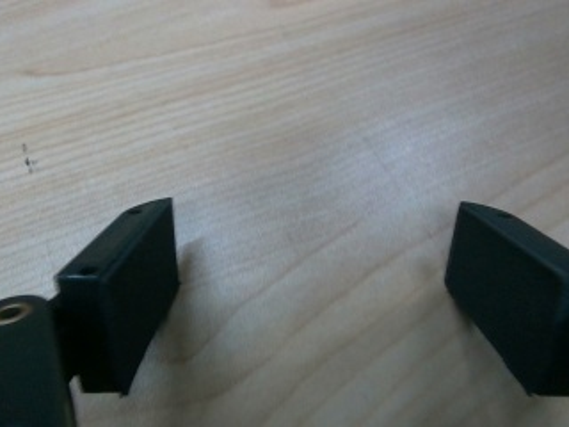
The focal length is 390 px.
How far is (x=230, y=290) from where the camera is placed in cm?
10.1

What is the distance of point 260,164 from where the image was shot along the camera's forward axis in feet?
0.382

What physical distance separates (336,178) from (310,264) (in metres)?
0.028

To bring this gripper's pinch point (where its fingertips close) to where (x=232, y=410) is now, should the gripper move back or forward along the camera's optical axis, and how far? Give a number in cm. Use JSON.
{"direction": "back", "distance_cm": 2.3}

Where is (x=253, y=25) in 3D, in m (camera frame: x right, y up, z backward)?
(-0.012, 0.069, -0.140)

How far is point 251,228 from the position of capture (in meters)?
0.108

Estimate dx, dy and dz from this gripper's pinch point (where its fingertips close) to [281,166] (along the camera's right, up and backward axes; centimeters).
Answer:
(-0.9, 2.1, -0.4)

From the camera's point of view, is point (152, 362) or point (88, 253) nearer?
point (88, 253)

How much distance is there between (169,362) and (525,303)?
7.8 centimetres

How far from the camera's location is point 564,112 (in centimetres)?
12.7

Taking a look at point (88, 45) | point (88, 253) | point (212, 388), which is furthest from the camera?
point (88, 45)

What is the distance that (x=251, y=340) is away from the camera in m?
0.096

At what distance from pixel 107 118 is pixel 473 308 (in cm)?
11.7

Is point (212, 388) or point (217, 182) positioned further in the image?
point (217, 182)

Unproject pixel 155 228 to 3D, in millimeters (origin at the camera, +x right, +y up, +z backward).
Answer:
(-27, -3, -79)

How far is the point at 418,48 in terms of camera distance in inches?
5.42

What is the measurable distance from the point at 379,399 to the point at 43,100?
13.5cm

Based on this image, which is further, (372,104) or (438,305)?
(372,104)

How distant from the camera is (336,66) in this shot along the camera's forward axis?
133 mm

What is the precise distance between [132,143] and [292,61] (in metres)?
0.061

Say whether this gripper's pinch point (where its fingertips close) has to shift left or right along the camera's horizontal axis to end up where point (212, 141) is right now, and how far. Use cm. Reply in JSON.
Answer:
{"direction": "left", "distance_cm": 3.0}

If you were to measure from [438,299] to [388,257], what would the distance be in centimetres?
1.7

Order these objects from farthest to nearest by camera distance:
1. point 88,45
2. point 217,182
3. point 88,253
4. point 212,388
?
point 88,45
point 217,182
point 212,388
point 88,253

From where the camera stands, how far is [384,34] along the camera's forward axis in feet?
0.459

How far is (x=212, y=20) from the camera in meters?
0.141

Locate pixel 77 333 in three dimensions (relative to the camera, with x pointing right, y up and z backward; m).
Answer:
(-0.035, -0.020, -0.063)

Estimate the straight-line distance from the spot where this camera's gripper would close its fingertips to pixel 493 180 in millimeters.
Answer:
57
